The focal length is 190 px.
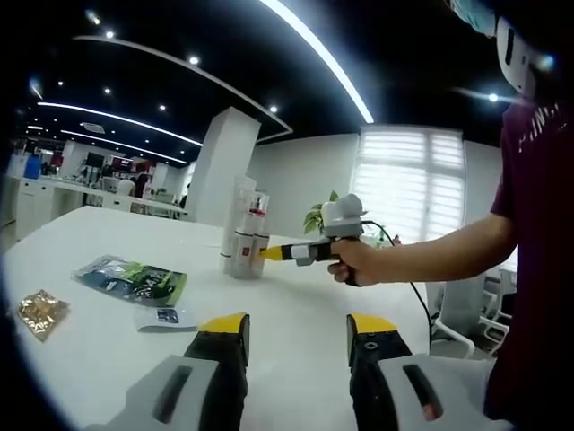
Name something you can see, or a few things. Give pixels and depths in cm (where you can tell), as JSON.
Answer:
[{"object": "white table", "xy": [296, 314], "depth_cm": 22.8}, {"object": "gold sachet", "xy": [39, 311]}, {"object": "green packet", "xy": [133, 278]}, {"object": "small card", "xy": [167, 317], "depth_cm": 13.4}]

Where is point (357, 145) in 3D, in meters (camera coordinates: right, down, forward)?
(0.978, -1.271, 2.669)

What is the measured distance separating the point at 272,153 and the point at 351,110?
71.10 inches

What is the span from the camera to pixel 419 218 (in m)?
2.06

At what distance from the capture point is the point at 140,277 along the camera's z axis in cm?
18.1

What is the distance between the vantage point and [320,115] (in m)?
2.79

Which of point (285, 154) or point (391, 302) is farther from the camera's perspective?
point (285, 154)

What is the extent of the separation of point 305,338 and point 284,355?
4.2 centimetres

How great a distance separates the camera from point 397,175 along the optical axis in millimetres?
2283

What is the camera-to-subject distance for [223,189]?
106.73 inches

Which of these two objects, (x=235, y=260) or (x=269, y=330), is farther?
(x=235, y=260)

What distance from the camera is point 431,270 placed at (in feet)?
0.77

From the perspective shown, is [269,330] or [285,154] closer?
[269,330]

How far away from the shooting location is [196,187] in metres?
2.56

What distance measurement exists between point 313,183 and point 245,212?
108.61 inches

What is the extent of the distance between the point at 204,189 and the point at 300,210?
1.51 m

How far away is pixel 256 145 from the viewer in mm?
3996

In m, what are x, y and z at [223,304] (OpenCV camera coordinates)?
(-0.087, 0.096, 0.207)
